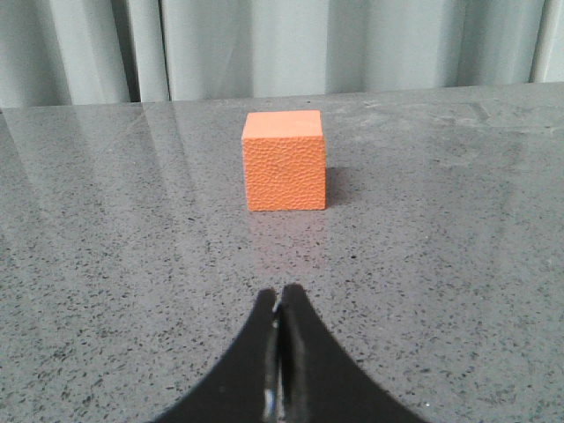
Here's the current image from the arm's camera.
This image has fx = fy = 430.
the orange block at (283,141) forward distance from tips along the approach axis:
20 centimeters
